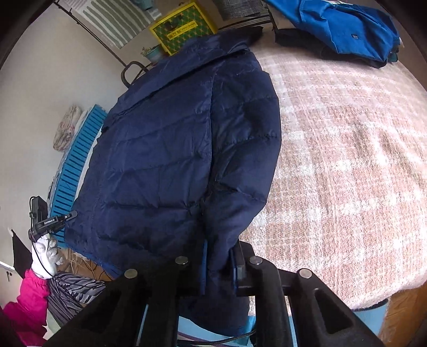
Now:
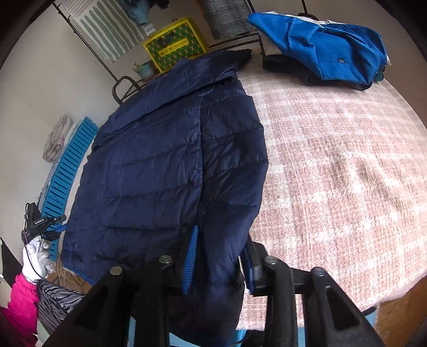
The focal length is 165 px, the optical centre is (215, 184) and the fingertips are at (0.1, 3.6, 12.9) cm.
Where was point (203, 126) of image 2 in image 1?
[214, 98]
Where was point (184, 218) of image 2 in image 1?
[191, 195]
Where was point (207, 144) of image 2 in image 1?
[217, 115]
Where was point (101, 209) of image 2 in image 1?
[103, 186]
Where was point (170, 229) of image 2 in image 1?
[176, 207]
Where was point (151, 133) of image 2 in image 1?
[159, 108]
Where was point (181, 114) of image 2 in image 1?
[191, 87]
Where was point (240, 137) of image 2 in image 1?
[252, 109]
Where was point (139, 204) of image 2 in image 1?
[142, 179]
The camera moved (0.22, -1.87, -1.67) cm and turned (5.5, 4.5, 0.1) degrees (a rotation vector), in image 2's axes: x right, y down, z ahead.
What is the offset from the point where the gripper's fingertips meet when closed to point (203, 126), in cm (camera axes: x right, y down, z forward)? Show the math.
In image 1: (214, 98)
Lens distortion: too large to triangulate
Depth by eye: about 21.0 cm
Right of the camera: about -1.6 cm
Down from the camera: about -7.7 cm
From the fingertips = (right, down, depth) - fingertips = (-1.6, -7.7, 21.0) - (0.1, 3.6, 12.9) = (-1.7, -11.3, 8.1) cm
Is that point where the fingertips would close? no
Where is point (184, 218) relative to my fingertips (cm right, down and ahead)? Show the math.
In image 1: (191, 195)
Lens distortion: small
Corrected for the turn = (191, 195) rotated by (-5.5, -4.5, -0.1) degrees = (177, 211)
Disparity in x = 177 - 184 = -7 px, too small to triangulate
Depth by eye: about 17.3 cm
Right of the camera: about -3.4 cm
Down from the camera: about 3.6 cm
From the fingertips = (right, down, depth) - fingertips = (-3.4, 3.6, 17.3) - (0.1, 3.6, 12.9) = (-3.5, 0.0, 4.4) cm
Is that point where the fingertips would close? no
